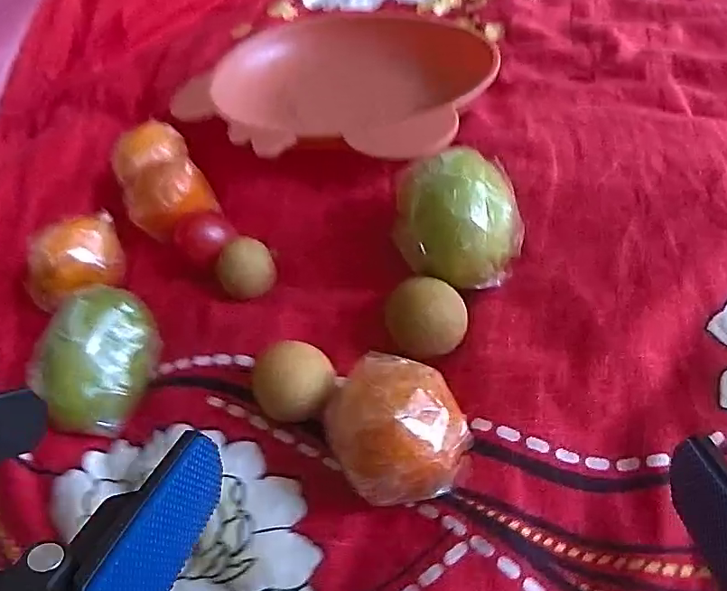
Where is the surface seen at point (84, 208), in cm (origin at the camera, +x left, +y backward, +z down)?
(14.4, -25.6, -4.3)

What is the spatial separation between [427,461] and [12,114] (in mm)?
438

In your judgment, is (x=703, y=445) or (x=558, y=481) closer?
(x=703, y=445)

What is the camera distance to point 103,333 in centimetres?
17.7

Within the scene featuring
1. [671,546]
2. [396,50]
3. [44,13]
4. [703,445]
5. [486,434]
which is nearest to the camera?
[703,445]

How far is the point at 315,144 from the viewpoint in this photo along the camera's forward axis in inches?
8.89

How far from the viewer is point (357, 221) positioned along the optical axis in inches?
8.53

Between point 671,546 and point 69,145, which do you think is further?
point 69,145

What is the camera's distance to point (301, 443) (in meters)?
0.165

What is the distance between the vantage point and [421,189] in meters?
0.181

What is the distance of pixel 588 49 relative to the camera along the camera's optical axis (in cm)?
27.2

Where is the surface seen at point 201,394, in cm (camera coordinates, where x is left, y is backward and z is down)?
(5.6, -18.2, 3.3)

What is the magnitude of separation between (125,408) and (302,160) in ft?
0.438

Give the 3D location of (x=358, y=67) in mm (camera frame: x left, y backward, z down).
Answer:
(5, -298, -129)

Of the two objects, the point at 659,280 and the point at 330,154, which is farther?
the point at 330,154

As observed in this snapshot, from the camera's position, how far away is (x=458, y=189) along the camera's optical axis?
0.576ft

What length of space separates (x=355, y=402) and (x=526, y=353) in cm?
5.6

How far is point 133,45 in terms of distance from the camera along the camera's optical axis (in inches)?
16.07

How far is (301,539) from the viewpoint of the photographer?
0.142 m

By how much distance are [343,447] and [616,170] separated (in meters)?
0.149

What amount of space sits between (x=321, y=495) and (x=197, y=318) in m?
0.087

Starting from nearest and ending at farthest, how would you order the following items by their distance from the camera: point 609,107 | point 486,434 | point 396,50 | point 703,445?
point 703,445 → point 486,434 → point 609,107 → point 396,50

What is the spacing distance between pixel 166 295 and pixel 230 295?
31 mm
